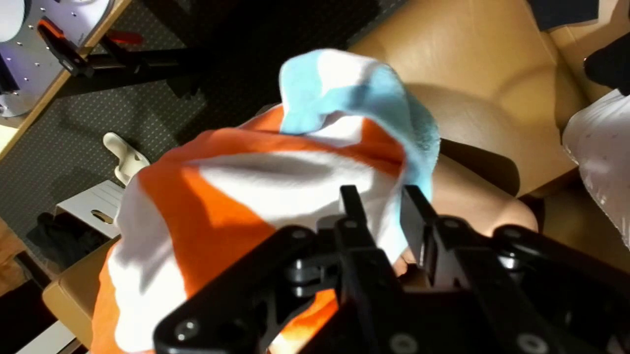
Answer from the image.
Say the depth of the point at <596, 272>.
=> 10 centimetres.
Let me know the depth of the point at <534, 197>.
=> 76 centimetres.
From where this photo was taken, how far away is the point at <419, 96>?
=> 73 centimetres.
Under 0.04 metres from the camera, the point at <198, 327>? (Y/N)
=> N.
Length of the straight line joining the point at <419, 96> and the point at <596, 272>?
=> 67 centimetres.
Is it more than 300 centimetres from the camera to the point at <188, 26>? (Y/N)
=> N.
